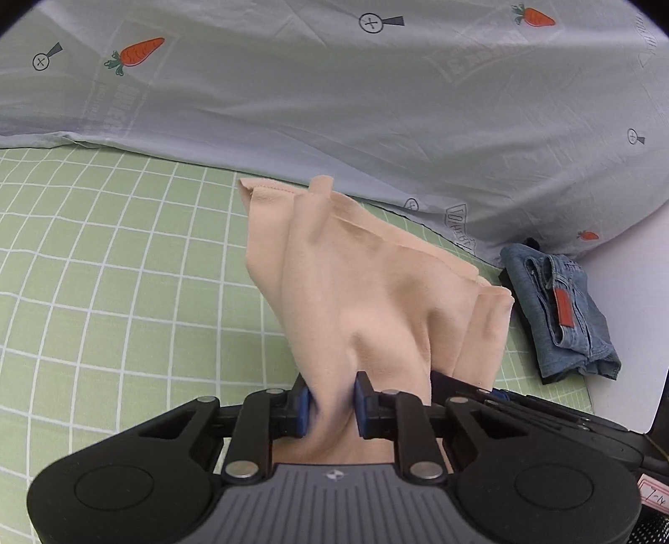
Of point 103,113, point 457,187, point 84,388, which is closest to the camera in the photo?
point 84,388

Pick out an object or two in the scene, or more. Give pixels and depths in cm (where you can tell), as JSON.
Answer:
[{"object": "cloth", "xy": [368, 293]}, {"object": "green checked mat", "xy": [104, 272], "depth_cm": 21.7}]

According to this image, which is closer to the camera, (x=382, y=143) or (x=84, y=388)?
(x=84, y=388)

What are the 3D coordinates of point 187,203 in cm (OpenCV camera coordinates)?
(-15.7, -7.8, 30.9)

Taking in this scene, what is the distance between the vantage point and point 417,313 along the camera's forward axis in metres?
0.171

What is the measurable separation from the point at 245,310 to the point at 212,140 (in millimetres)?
243

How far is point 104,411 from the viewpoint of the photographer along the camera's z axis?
0.158 meters

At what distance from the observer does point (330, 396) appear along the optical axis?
0.119m

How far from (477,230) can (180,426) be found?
1.890ft

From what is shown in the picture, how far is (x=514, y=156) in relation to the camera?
41.2 cm

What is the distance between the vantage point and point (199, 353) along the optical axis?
0.222 m

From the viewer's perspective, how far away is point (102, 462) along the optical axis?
0.047 m

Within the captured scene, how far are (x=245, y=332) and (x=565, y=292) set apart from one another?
47.5cm

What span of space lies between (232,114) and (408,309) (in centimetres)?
33.3

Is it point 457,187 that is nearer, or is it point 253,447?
point 253,447

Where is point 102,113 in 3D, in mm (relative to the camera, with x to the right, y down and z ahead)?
(-293, -214, 280)

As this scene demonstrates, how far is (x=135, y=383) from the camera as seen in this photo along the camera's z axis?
0.599 ft

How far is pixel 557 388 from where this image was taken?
451mm
